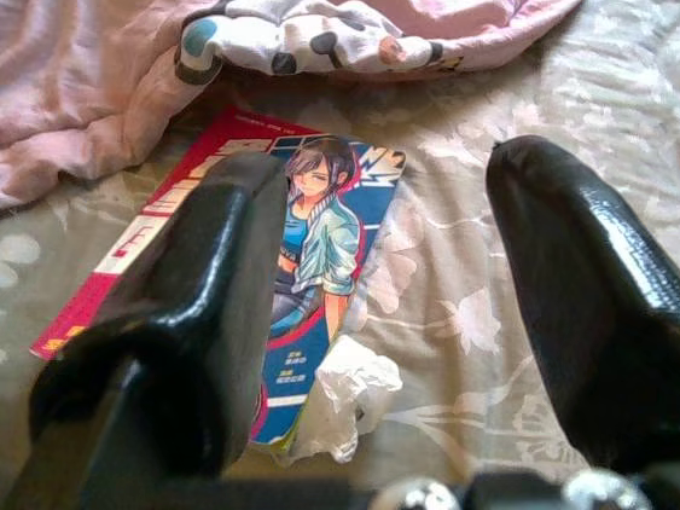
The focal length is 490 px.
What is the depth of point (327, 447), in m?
0.22
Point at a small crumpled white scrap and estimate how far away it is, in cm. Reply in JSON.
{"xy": [344, 395], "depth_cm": 21.8}
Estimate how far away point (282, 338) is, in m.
0.26
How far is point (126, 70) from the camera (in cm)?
32.9
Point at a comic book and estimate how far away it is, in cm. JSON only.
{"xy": [317, 256], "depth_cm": 29.1}
